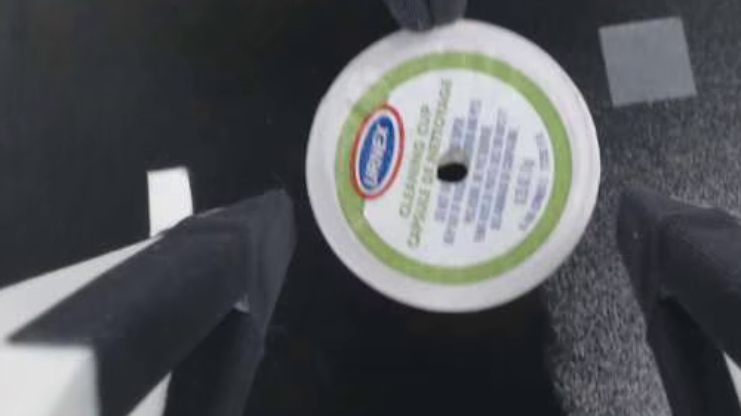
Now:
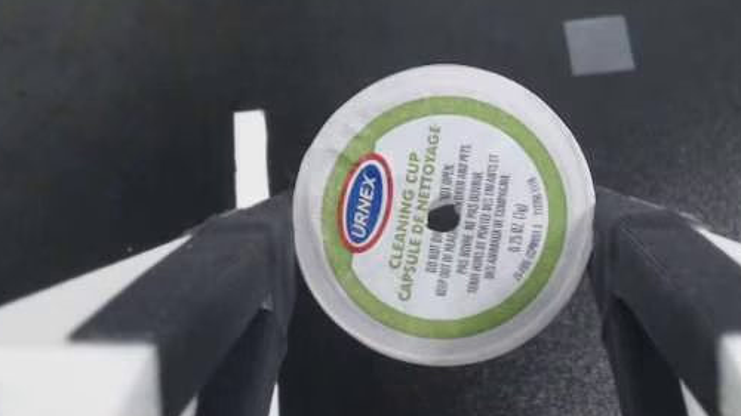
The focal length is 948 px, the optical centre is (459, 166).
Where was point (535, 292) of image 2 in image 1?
moved
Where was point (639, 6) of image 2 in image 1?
[703, 4]
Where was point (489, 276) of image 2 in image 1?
moved
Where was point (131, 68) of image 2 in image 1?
[1, 111]
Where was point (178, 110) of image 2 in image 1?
[68, 170]
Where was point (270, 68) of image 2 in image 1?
[193, 107]
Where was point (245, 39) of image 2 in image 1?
[157, 65]
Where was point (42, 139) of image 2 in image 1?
out of view
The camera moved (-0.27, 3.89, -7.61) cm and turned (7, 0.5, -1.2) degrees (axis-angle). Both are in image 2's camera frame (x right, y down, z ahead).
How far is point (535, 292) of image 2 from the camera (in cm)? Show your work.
Match in image 1: it moved, so can't triangulate
Depth by eye ~ 12.1 cm
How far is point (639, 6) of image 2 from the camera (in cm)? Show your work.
Match in image 1: (703, 4)
Lens distortion: small
Without the rotation = (703, 4) rotated by (-7, -0.5, 1.2) degrees = (693, 127)
Shift in y = 127 - 6 = 121 px
Pixels from centre = 127 - 166 = -39 px
Depth = (focal length * move down - pixels from centre * move ahead) / shift = (948 * 3.89 - (-39) * (-7.61)) / 121 = (3687.72 - 296.79) / 121 = 3390.93 / 121 = 28.0 cm
